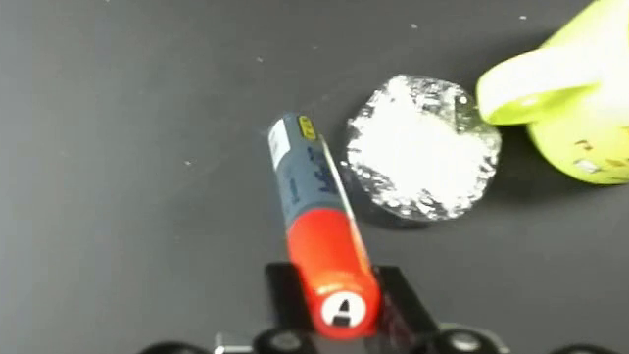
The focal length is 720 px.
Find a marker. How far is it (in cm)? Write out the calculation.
Position in the image: (324, 240)
Opposite edges: (287, 238), (352, 215)
Size in the image = sqrt((352 - 287)^2 + (238 - 215)^2) = 69 px
True size: about 1.8 cm
Depth = focal length * true size / size in the image = 720 * 1.8 / 69 = 18.8 cm
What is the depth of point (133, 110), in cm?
36.8
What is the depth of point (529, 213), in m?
0.364
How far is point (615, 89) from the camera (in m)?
0.283
